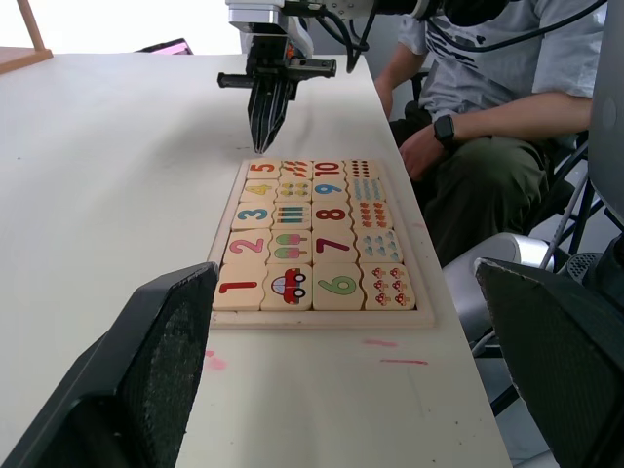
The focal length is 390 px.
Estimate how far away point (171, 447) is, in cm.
6.9
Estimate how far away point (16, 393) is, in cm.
16.6
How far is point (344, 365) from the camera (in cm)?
18.2
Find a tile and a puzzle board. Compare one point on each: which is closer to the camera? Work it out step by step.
Tile: pixel (287, 287), depth ≈ 21.9 cm
Puzzle board: pixel (313, 253), depth ≈ 24.3 cm
Depths: 21.9 < 24.3
Answer: tile
